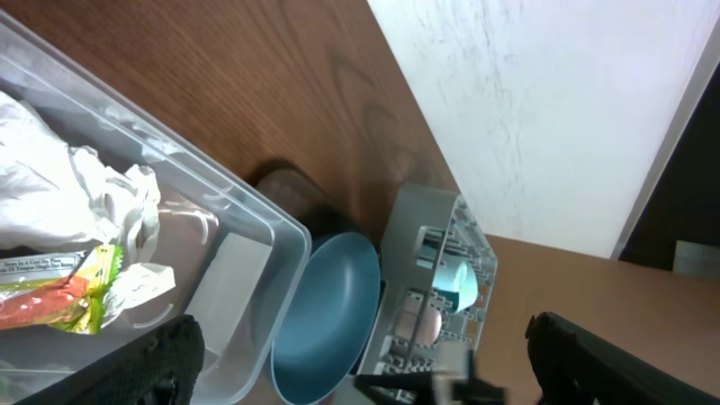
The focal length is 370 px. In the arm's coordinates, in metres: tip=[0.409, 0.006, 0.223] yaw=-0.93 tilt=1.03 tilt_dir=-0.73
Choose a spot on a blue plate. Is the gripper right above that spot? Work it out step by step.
Blue plate: at (323, 333)
Spot straight below the gripper: (50, 208)
Error right in the image ≈ 0.259 m
Error up in the image ≈ -0.243 m
Image right, in the arm's axes = (cos(yaw), sin(yaw)) = (cos(-0.93), sin(-0.93)) = (0.598, -0.802)
Image up, in the arm's axes = (-sin(yaw), cos(yaw)) = (0.802, 0.598)
Move = error right · image right + error up · image up = 0.259 · (0.598, -0.802) + (-0.243) · (0.802, 0.598) = (-0.040, -0.353) m
Goal = tip + move = (0.409, 0.006) + (-0.040, -0.353) = (0.369, -0.347) m
Distance to move = √((-0.040)² + (-0.353)²) = 0.355 m
Lined up (within 0.02 m)? 0.355 ≥ 0.02, so no
